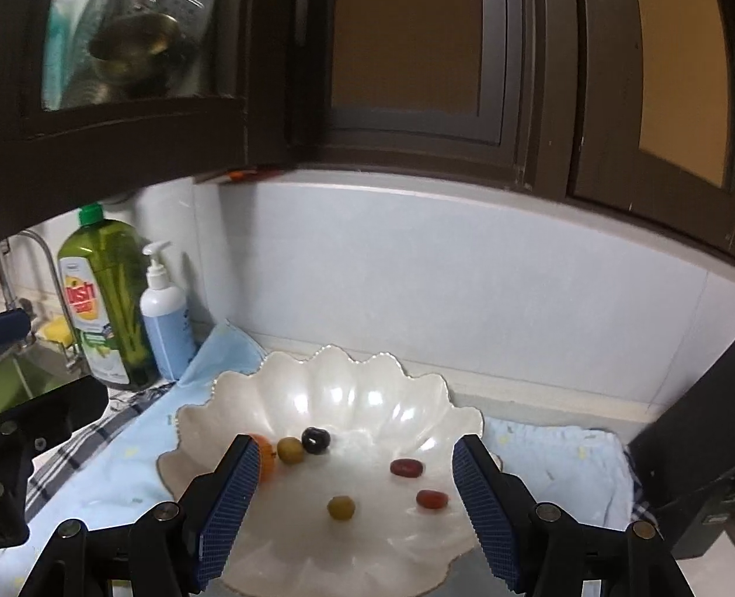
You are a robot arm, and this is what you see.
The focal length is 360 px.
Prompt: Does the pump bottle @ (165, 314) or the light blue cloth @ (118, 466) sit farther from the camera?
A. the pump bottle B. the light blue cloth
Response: A

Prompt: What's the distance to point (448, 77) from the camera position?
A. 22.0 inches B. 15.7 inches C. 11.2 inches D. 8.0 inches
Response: B

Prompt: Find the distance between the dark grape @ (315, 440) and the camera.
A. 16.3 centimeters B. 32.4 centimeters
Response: B

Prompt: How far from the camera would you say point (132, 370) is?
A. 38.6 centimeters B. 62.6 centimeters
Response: A

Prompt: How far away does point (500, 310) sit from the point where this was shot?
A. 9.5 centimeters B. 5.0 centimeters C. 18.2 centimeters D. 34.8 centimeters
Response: D

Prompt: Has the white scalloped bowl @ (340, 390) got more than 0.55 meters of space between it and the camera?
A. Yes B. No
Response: B

